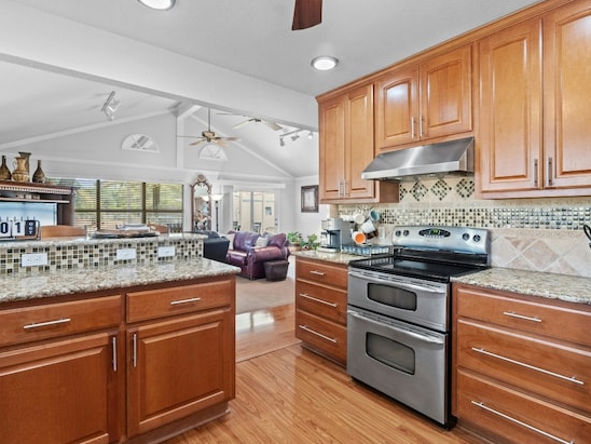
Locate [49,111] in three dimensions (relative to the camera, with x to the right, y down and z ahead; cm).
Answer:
(-382, -171, 528)

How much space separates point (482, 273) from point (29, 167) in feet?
25.4

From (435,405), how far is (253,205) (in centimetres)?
887

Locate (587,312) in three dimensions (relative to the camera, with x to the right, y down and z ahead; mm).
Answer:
(1281, 398, 1446)

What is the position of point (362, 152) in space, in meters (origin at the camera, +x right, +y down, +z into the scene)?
(0.59, -0.60, 2.90)

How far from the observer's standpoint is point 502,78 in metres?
2.04

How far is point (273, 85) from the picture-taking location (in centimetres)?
309

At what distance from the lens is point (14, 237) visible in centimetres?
206

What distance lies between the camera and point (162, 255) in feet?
7.65

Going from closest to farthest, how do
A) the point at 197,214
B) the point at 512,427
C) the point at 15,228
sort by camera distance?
the point at 512,427, the point at 15,228, the point at 197,214

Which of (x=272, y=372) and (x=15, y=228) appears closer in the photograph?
(x=15, y=228)

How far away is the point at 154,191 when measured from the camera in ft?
26.7

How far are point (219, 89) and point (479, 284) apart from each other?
2.35 metres

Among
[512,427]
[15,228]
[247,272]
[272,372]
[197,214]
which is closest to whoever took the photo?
[512,427]

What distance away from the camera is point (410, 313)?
6.77ft

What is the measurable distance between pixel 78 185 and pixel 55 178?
0.40 metres

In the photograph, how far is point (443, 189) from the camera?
104 inches

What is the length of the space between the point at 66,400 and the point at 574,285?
252 cm

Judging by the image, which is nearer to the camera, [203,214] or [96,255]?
[96,255]

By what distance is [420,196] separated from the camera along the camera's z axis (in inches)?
111

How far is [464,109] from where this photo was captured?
7.28ft

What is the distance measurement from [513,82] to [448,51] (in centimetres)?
52

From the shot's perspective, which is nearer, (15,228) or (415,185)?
(15,228)
